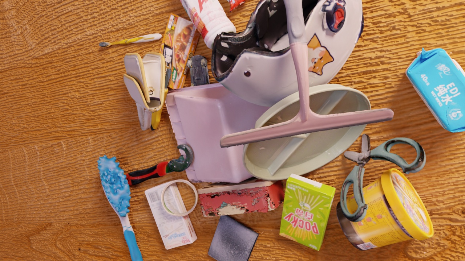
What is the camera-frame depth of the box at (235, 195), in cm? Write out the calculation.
Edges: (199, 199), (284, 193)
Actual size parallel to the image plane ≈ 17.6 cm
Apparent size = sqrt((284 - 199)^2 + (199 - 193)^2) = 85 px
Focal length ≈ 330 px
Distance = focal length * actual size / apparent size = 330 * 17.6 / 85 = 68.3 cm
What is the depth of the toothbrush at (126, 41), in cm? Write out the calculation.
Edges: (99, 45), (161, 36)
Actual size parallel to the image plane ≈ 15.3 cm
Apparent size = sqrt((161 - 99)^2 + (45 - 36)^2) = 63 px
Distance = focal length * actual size / apparent size = 330 * 15.3 / 63 = 80.1 cm
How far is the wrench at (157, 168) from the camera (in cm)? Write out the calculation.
Edges: (129, 184), (192, 149)
Actual size parallel to the image plane ≈ 17.2 cm
Apparent size = sqrt((192 - 129)^2 + (184 - 149)^2) = 72 px
Distance = focal length * actual size / apparent size = 330 * 17.2 / 72 = 78.8 cm
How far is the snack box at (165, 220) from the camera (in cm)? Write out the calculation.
Edges: (163, 183), (187, 244)
Actual size parallel to the image plane ≈ 16.1 cm
Apparent size = sqrt((187 - 163)^2 + (244 - 183)^2) = 66 px
Distance = focal length * actual size / apparent size = 330 * 16.1 / 66 = 80.5 cm
